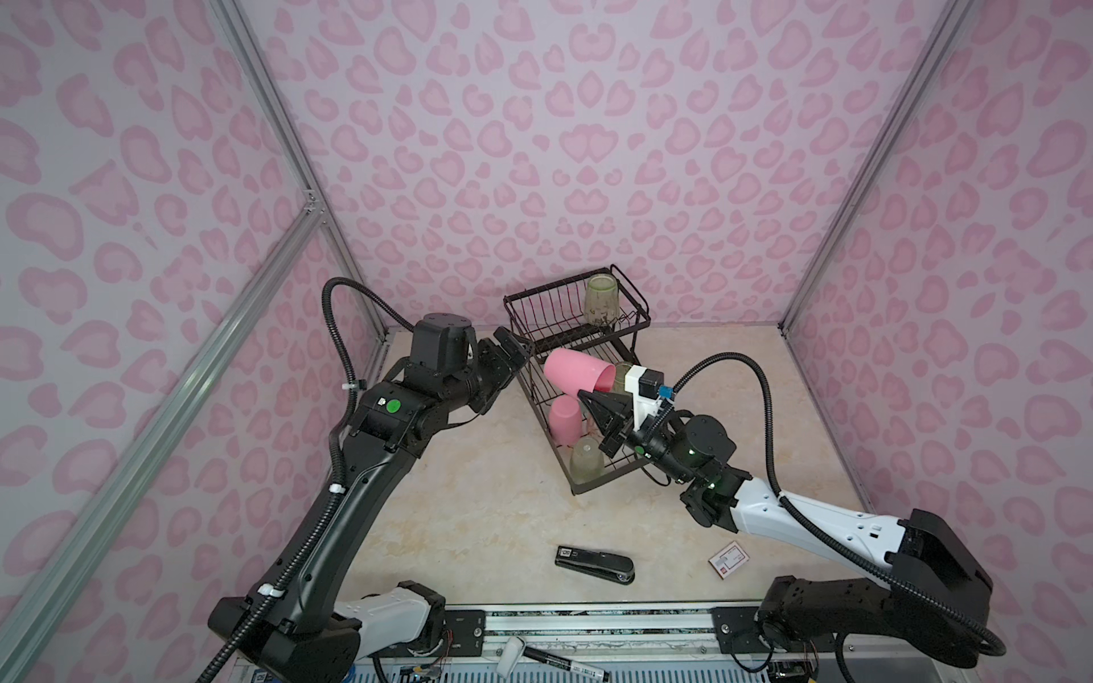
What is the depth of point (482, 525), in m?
0.875
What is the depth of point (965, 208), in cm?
72.3
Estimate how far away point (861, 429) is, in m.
0.984
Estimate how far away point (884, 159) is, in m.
0.866
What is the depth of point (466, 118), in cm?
84.7
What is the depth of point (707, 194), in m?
0.973
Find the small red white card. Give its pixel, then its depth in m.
(731, 557), 0.822 m
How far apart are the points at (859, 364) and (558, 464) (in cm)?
73.8
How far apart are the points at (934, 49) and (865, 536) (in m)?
0.840
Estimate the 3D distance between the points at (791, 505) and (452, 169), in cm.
88.2
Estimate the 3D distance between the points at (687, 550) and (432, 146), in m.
0.971
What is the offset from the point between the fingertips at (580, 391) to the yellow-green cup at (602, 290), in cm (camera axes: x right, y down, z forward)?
5.7, -20.0, 23.9
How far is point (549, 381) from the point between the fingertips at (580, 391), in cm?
7.5
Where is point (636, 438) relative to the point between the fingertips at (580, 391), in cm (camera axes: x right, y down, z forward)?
7.9, 6.6, -5.0
